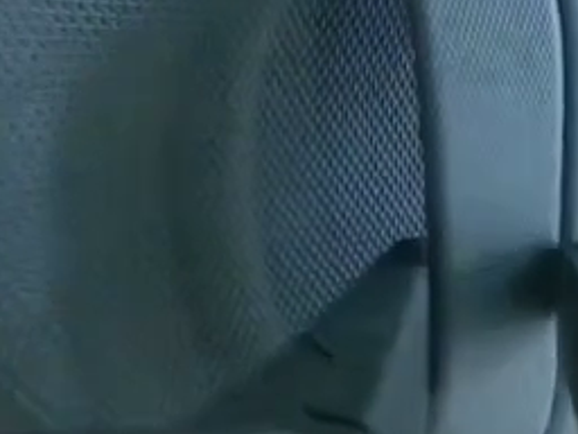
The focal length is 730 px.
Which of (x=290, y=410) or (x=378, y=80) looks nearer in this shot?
(x=290, y=410)

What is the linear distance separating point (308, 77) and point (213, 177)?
1.8 cm

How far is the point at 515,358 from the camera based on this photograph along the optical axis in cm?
10.6

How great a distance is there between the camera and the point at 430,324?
0.100 meters

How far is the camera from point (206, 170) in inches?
3.82

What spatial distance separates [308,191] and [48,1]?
3.9 centimetres

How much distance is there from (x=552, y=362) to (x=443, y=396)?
0.020 meters

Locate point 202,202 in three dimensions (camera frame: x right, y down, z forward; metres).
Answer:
(-0.010, -0.002, 0.098)

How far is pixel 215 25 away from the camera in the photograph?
9.4 centimetres

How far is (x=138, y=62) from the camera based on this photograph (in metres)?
0.091

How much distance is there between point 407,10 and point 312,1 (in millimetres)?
13

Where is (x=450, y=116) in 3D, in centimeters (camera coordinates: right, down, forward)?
(2.1, -1.3, 9.5)

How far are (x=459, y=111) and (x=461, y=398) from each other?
41 millimetres

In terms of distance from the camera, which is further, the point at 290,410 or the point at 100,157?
the point at 100,157

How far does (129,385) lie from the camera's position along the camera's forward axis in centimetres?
9.9

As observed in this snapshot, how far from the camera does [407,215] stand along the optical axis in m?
0.106

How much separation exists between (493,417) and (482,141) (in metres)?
0.041

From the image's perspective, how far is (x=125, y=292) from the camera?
3.81 inches

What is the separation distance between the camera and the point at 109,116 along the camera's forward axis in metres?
0.091

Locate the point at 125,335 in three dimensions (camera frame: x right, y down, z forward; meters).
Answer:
(-0.019, 0.014, 0.098)
